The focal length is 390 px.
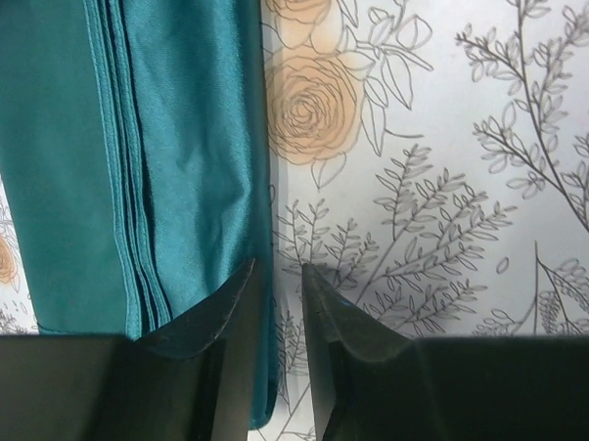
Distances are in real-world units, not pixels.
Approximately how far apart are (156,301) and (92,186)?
6.3 cm

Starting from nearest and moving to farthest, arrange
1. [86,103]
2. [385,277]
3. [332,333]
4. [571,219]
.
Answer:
1. [332,333]
2. [571,219]
3. [385,277]
4. [86,103]

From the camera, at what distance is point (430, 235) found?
13.0cm

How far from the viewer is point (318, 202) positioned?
0.143m

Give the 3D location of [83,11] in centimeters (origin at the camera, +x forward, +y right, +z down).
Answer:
(15.2, -8.5, -8.5)

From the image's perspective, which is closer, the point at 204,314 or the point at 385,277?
the point at 204,314

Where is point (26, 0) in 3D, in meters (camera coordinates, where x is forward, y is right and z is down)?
(0.159, -0.114, -0.093)

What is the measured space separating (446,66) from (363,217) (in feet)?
0.177

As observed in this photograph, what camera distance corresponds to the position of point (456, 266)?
0.424 ft

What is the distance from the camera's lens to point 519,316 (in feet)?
0.413

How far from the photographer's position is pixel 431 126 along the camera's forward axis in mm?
120

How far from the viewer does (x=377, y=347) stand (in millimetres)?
71

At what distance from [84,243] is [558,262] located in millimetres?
199

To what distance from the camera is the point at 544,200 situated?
11.4 centimetres

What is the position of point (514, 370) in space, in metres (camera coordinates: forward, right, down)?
(0.032, 0.018, 0.013)

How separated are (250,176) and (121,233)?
7.6 cm

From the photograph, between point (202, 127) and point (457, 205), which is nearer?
point (457, 205)

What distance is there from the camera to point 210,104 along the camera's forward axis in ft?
0.470

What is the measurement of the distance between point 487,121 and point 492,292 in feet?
0.181

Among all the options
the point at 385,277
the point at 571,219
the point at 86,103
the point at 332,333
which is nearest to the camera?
the point at 332,333

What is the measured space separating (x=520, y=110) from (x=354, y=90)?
1.91 inches

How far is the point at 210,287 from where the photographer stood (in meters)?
0.166

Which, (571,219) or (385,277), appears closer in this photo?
(571,219)
